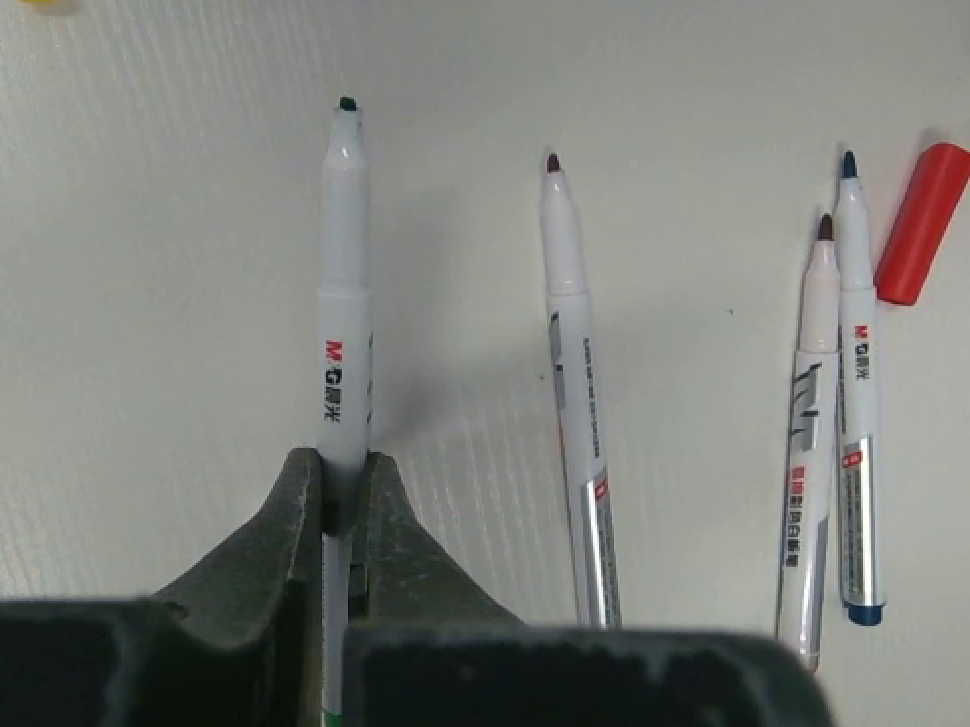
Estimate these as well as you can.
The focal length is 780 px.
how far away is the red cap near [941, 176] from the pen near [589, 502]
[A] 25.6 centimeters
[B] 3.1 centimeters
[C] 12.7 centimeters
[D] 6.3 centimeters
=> C
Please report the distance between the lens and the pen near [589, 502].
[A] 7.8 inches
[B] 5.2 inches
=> A
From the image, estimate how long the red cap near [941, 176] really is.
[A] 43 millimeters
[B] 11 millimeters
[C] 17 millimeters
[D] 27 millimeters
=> A
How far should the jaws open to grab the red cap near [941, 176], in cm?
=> 1.2 centimeters.
